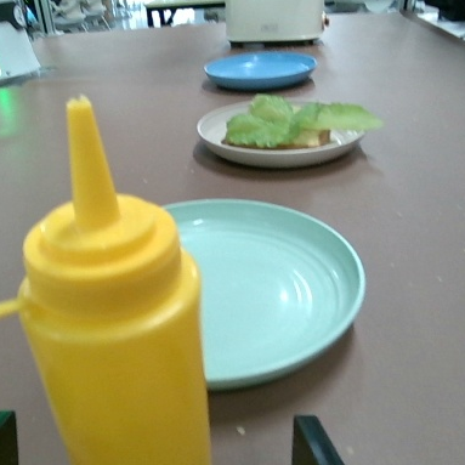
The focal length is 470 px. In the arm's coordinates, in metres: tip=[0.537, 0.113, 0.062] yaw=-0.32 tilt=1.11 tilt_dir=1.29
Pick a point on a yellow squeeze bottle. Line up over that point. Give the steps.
Yellow squeeze bottle: pixel (120, 361)
Where the gripper would land: (159, 424)
Offset right in the picture ≈ 0.000 m
Offset up in the picture ≈ -0.029 m, after correcting for the viewing angle (in raw pixels, the point is above the landing spot)
Picture right, in the arm's axes = (cos(yaw), sin(yaw)) = (cos(-0.32), sin(-0.32)) = (0.949, -0.315)
Picture up, in the arm's axes = (-sin(yaw), cos(yaw)) = (0.315, 0.949)
Move = offset right × picture right + offset up × picture up = 0.000 × (0.949, -0.315) + (-0.029) × (0.315, 0.949) = (-0.009, -0.028) m
New position = tip + move = (0.537, 0.113) + (-0.009, -0.028) = (0.528, 0.085) m
Distance to move = √((-0.009)² + (-0.028)²) = 0.029 m
Lined up already (within 0.02 m)? 0.029 ≥ 0.02, so no
